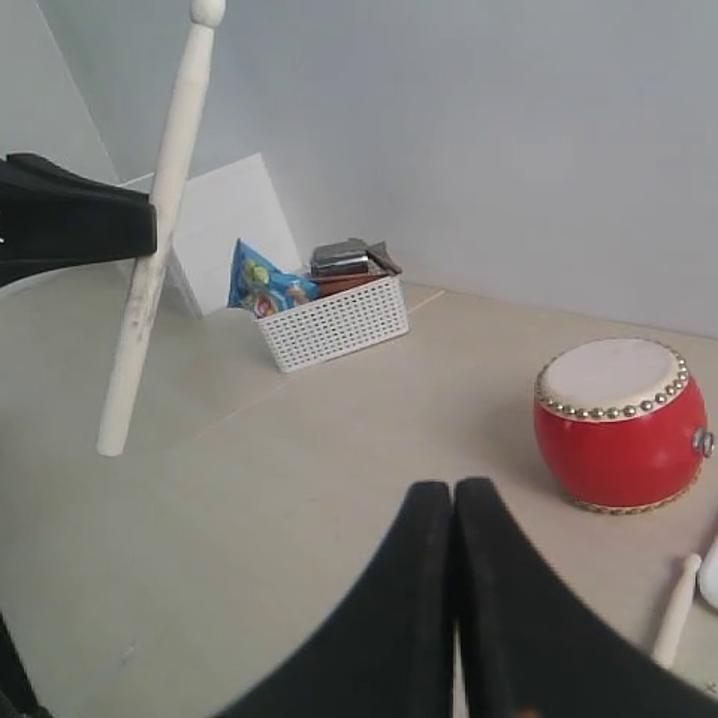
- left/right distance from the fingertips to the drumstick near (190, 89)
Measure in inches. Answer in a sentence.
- The lateral shift required before the jaws line up with the drumstick near (190, 89) is 4.5 in to the left.
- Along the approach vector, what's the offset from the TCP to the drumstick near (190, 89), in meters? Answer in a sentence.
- Looking down the gripper's axis, the fingertips are behind the drumstick near (190, 89) by 0.264 m.
